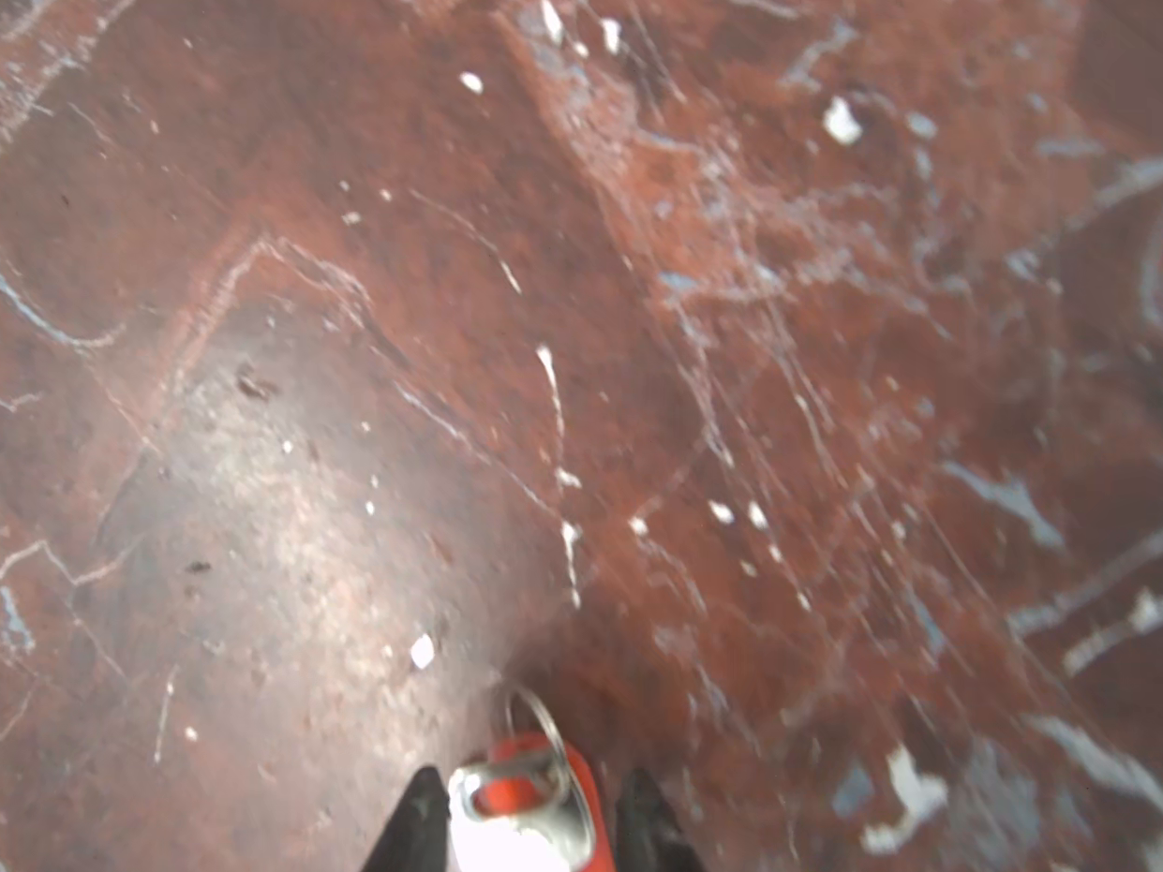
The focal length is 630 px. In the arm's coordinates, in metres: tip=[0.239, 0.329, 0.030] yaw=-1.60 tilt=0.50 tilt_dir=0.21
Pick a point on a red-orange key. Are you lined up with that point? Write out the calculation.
Red-orange key: at (542, 832)
Where the gripper would land: (528, 745)
Offset right in the image: about 0.003 m
Offset up in the image: about -0.012 m
Image right, in the arm's axes = (cos(yaw), sin(yaw)) = (cos(-1.60), sin(-1.60)) = (-0.029, -1.000)
Image up, in the arm's axes = (-sin(yaw), cos(yaw)) = (1.000, -0.029)
Move = offset right * image right + offset up * image up = 0.003 * (-0.029, -1.000) + (-0.012) * (1.000, -0.029) = (-0.012, -0.003) m
Target = tip + move = (0.239, 0.329) + (-0.012, -0.003) = (0.227, 0.326) m
Distance to move = sqrt((-0.012)^2 + (-0.003)^2) = 0.012 m
Lined up (within 0.02 m)? 0.012 < 0.02, so yes
